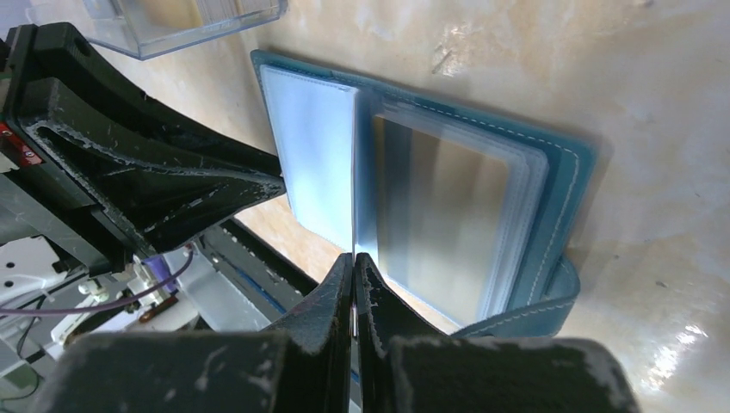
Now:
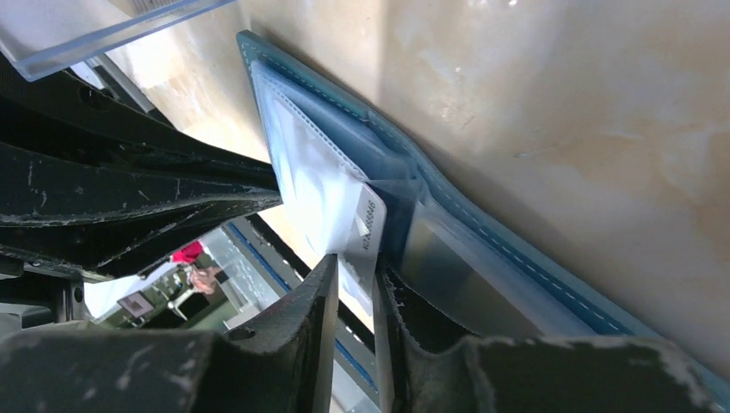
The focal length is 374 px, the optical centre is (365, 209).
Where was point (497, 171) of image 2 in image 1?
[427, 89]
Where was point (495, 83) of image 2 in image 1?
[411, 28]
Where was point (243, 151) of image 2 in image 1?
hidden
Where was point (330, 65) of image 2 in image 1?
[320, 63]
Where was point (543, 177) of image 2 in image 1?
[450, 79]
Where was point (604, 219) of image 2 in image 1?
[487, 90]
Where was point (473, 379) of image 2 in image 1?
on the gripper
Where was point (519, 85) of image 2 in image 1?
[422, 24]
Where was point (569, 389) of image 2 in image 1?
on the gripper
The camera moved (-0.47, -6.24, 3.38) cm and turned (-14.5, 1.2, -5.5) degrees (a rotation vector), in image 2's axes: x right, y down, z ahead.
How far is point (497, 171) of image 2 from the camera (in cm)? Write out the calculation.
Same point in image 1: (427, 89)
Lens distortion: small
Corrected for the turn = (427, 89) rotated by (14.5, -1.2, 5.5) degrees = (444, -19)
Parallax in y = -19 - 171 = -190 px
Pixels from centre = -19 - 209 = -228 px
Depth = (focal length * move down - pixels from centre * move ahead) / parallax = (374 * (-6.24) - (-228) * 3.38) / (-190) = (-2333.76 - (-770.64)) / (-190) = -1563.12 / (-190) = 8.2 cm
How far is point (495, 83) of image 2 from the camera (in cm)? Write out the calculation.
Same point in image 1: (411, 28)
Lens distortion: small
Corrected for the turn = (411, 28) rotated by (14.5, -1.2, 5.5) degrees = (436, -101)
Parallax in y = -101 - 83 = -184 px
Pixels from centre = -101 - 209 = -310 px
Depth = (focal length * move down - pixels from centre * move ahead) / parallax = (374 * (-6.24) - (-310) * 3.38) / (-184) = (-2333.76 - (-1047.8)) / (-184) = -1285.96 / (-184) = 7.0 cm
